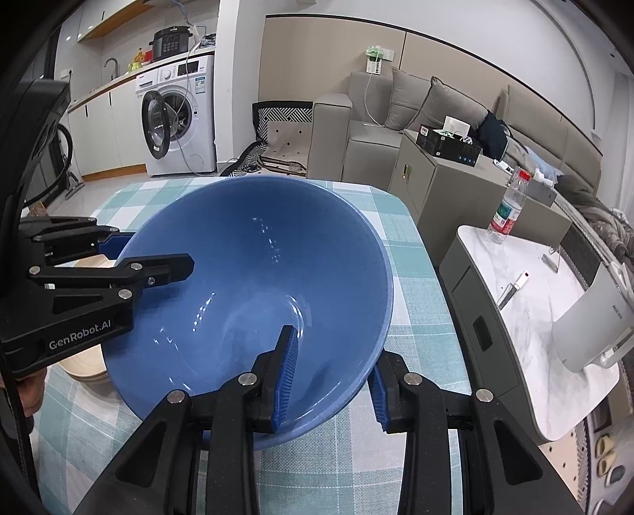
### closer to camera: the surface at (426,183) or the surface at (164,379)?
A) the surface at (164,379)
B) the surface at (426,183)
A

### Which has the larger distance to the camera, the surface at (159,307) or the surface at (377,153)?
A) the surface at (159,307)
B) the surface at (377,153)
B

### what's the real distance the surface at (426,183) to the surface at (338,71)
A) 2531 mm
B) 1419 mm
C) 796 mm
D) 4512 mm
B

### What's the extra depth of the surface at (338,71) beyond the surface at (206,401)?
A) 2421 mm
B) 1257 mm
B

